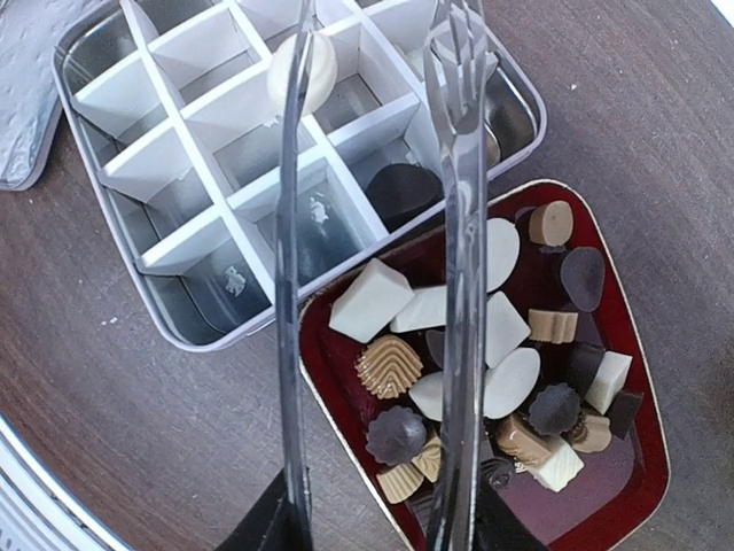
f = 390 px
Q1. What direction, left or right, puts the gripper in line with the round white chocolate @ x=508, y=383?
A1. right

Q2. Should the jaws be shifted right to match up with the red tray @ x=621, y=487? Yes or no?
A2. yes

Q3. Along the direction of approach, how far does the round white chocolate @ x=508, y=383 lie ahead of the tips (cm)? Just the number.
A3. 7.9

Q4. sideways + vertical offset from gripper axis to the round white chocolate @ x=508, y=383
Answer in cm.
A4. right 6.5, down 3.4

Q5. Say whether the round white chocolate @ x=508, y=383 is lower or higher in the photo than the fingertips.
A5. higher

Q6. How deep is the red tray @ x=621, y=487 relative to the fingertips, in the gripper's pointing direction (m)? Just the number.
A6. 0.065

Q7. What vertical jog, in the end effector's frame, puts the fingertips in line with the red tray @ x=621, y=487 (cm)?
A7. down 13.1

